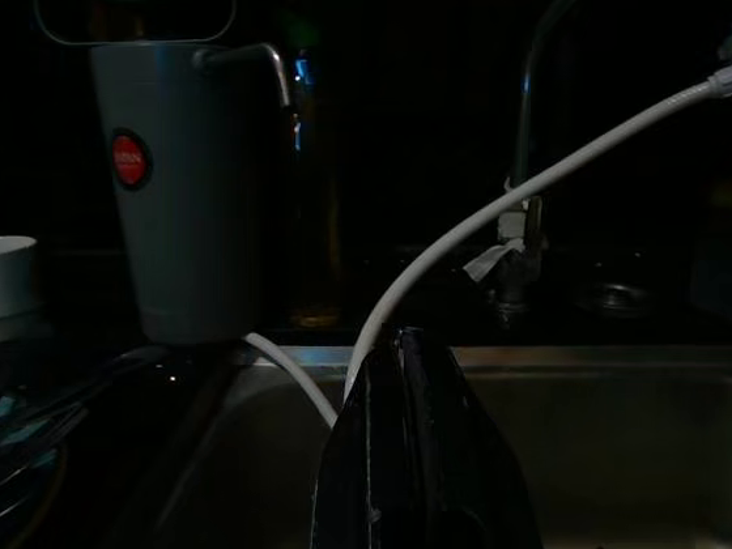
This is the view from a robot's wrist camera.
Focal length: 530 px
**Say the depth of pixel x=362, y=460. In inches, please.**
Roughly 2.8 inches from the viewpoint.

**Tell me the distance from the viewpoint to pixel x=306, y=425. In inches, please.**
Its depth is about 17.8 inches.

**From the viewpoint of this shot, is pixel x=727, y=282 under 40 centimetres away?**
No.

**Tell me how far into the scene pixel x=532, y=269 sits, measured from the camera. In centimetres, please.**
Estimated at 45.1 centimetres.

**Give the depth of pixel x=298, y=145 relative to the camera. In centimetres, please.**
I'd estimate 44.3 centimetres.

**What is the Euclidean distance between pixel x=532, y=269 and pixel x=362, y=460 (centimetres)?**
That's roughly 40.7 centimetres.

